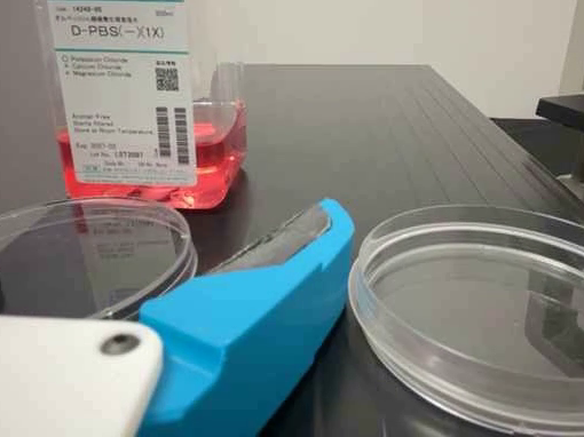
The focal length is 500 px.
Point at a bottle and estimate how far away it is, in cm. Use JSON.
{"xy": [149, 110], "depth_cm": 20.3}
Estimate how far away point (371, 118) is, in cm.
29.7
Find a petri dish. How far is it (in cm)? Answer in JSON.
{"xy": [523, 322], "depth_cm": 14.7}
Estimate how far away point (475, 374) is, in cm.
12.0
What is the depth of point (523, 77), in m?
0.806
